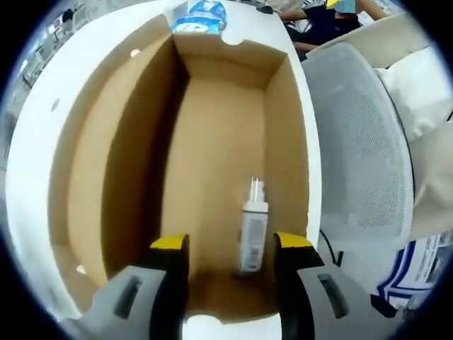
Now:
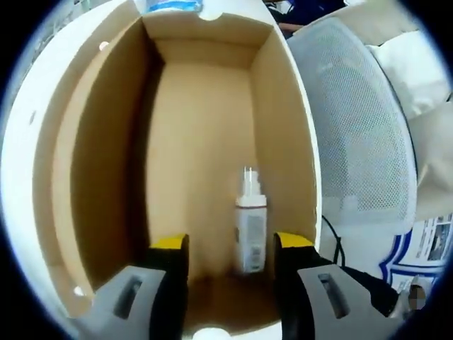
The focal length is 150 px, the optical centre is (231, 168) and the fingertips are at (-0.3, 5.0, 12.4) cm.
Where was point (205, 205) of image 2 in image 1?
[215, 207]
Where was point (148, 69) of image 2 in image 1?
[174, 81]
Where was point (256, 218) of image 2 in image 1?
[258, 222]
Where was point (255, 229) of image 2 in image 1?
[256, 232]
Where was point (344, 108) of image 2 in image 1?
[350, 129]
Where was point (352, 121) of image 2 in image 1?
[357, 141]
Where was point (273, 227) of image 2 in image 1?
[272, 231]
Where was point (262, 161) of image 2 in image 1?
[268, 173]
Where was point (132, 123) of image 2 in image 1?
[158, 129]
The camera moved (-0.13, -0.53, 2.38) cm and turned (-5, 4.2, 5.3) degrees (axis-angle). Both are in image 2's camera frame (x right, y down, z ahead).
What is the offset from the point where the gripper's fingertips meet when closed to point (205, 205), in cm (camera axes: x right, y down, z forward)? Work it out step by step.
In image 1: (215, 207)
Lens distortion: too large to triangulate
Estimated depth: about 15.1 cm
Right of the camera = (x - centre x) * depth / focal length = (205 - 231) * 15.1 / 150 = -2.6 cm
Down from the camera = (y - centre y) * depth / focal length = (205 - 168) * 15.1 / 150 = 3.7 cm
Offset = (right, down, depth) - fingertips = (-2.6, 3.7, 15.1) - (-0.3, 5.0, 12.4) = (-2.3, -1.3, 2.7) cm
Would closing now pinch that exact spot? no
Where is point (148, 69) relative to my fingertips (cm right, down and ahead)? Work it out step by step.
In image 1: (174, 81)
Lens distortion: too large to triangulate
Estimated depth: about 13.9 cm
Right of the camera: about -10.8 cm
Down from the camera: about -12.9 cm
Offset = (right, down, depth) - fingertips = (-10.8, -12.9, 13.9) - (-0.3, 5.0, 12.4) = (-10.5, -17.9, 1.5) cm
Would closing now pinch that exact spot? no
